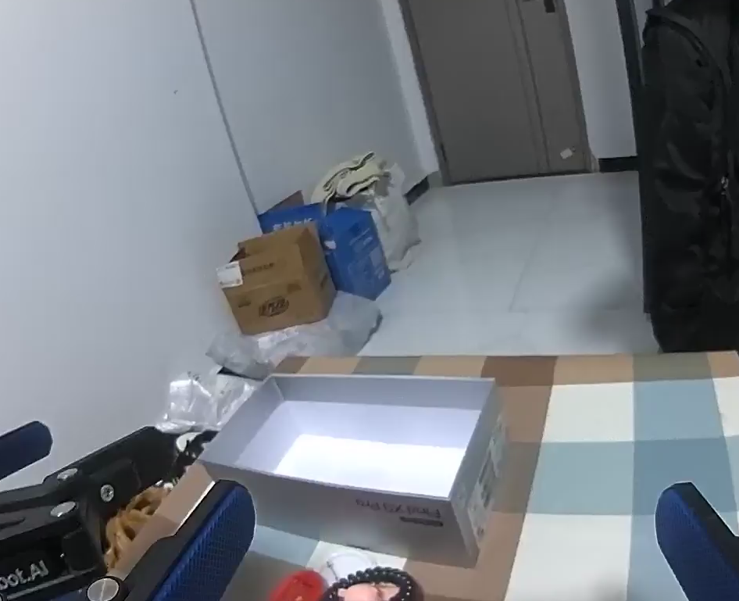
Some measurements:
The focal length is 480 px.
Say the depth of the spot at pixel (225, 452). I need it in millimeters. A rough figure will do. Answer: 321
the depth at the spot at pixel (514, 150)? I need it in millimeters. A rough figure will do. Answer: 2419
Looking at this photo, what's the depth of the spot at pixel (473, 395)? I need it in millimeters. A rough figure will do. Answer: 294
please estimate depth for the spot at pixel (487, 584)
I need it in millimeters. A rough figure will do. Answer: 220
